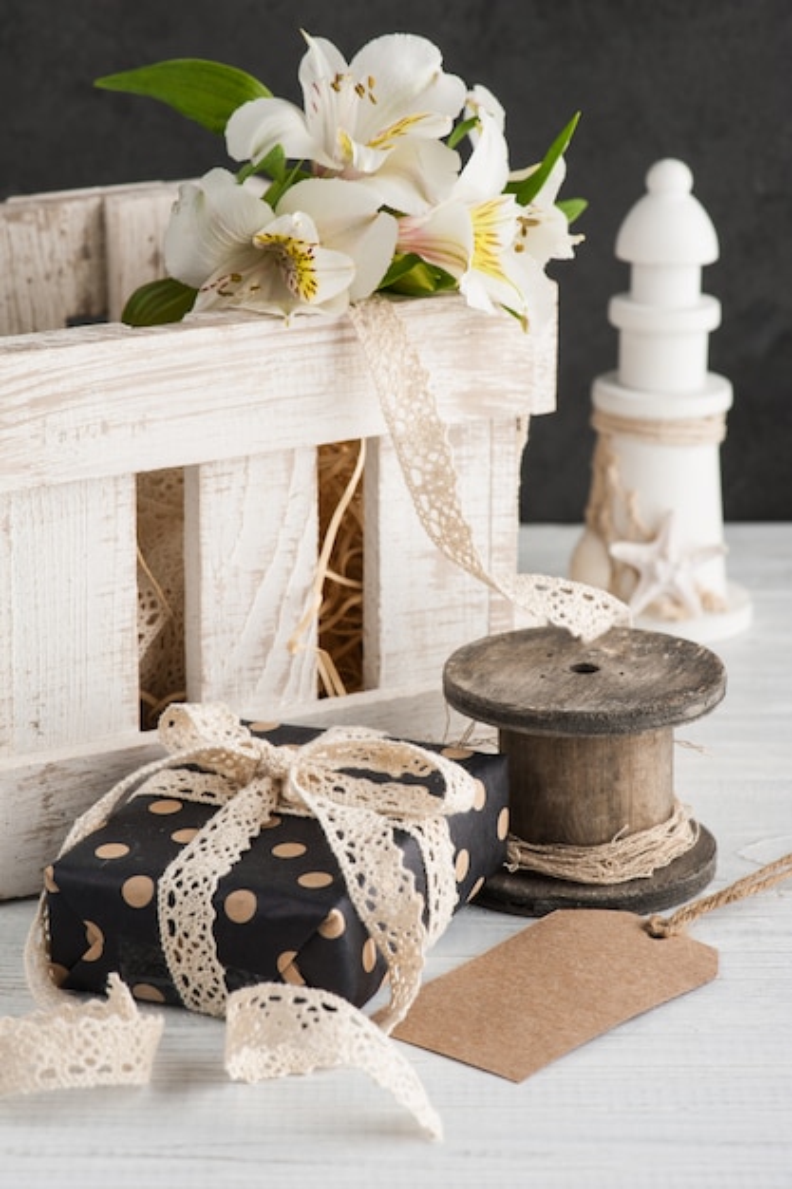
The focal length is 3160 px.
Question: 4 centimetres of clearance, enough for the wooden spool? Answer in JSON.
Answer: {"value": false}

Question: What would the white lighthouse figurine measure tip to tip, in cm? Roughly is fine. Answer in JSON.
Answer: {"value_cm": 16}

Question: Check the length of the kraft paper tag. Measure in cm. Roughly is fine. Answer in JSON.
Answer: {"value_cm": 8}

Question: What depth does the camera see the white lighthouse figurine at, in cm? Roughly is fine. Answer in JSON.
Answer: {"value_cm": 109}

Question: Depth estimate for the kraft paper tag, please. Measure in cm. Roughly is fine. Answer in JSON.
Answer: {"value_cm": 82}

